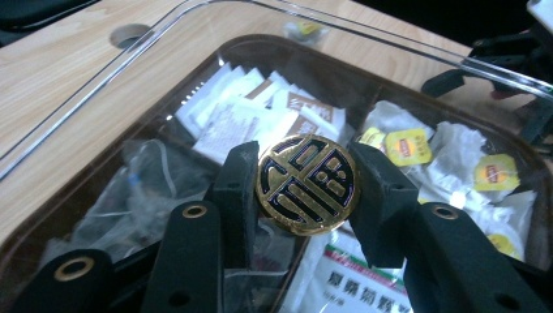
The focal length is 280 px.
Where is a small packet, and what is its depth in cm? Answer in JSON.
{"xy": [407, 149], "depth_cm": 21.3}
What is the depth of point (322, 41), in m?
0.347
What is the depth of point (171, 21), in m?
0.346
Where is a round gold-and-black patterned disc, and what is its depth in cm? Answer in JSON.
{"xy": [308, 192], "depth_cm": 9.0}
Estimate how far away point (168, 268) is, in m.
0.054
